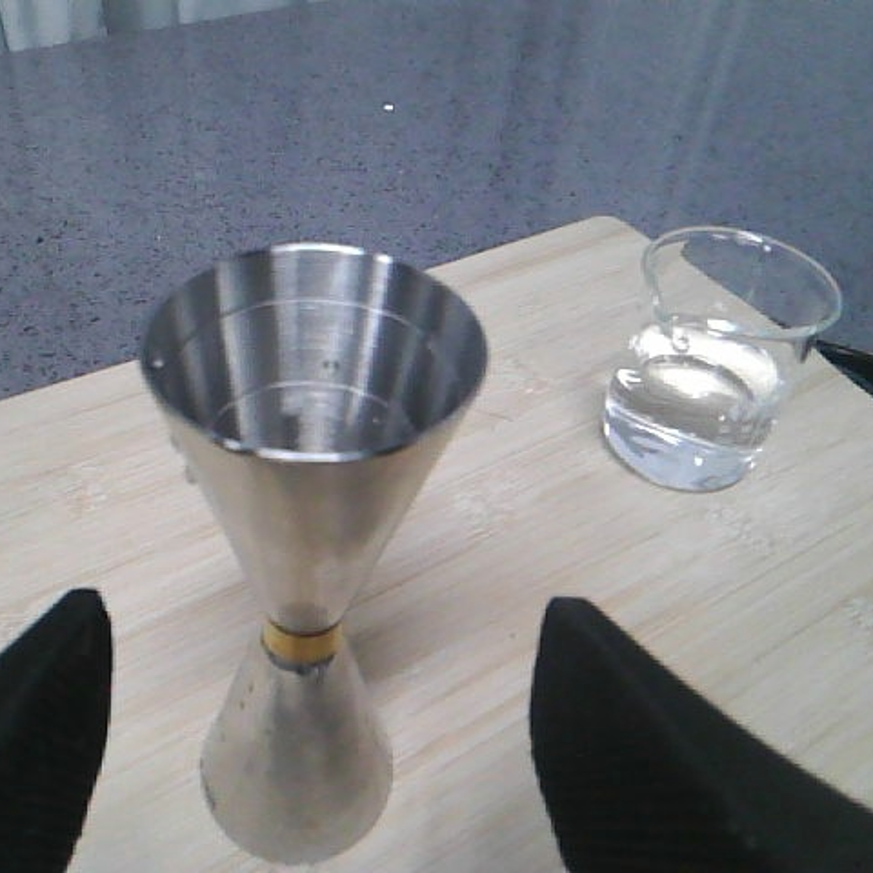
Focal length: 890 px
<question>The gripper should point straight at the jigger at (308, 546). How far must it move in each in-plane direction?</question>
<answer>0.2 cm left; 1.3 cm up.</answer>
<question>In the direction the gripper is pointing, how far off is the jigger at (308, 546)?</question>
<answer>0.6 cm.</answer>
